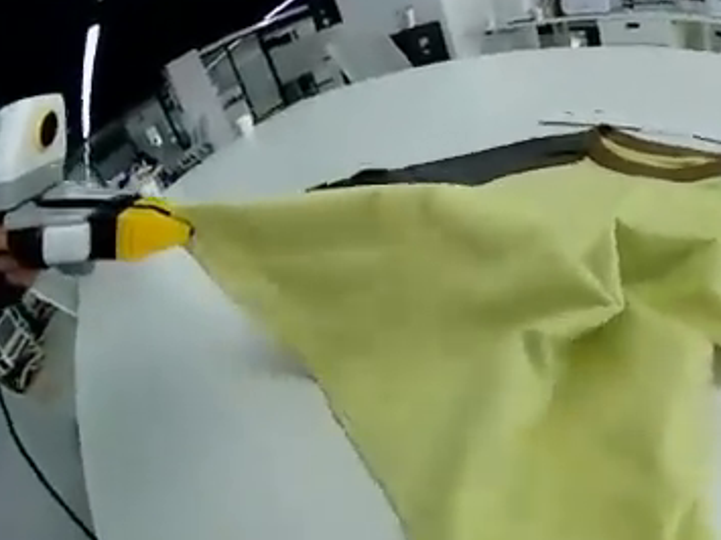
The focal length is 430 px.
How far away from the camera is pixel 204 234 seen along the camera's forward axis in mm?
256

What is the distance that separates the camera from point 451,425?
165 mm

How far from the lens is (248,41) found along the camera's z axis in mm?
6016

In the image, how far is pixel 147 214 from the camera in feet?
0.803

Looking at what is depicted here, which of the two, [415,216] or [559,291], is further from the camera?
[415,216]

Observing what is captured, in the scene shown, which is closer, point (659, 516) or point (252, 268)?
point (659, 516)

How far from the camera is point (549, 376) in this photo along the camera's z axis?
15.8 cm

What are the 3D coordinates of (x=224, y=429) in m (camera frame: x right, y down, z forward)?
(-0.089, 0.091, 0.243)

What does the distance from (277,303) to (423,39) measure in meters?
2.651

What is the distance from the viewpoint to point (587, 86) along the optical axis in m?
0.527

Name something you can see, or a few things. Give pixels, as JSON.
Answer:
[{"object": "cable", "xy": [39, 474]}]

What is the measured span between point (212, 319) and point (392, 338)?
21.9cm

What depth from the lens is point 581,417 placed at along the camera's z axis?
141mm

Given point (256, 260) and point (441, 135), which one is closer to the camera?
point (256, 260)

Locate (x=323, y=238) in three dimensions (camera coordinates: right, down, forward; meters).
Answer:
(-0.021, -0.018, 0.237)

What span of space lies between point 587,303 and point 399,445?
0.337 feet

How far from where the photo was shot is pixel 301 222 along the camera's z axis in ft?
0.781

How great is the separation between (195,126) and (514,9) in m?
5.211
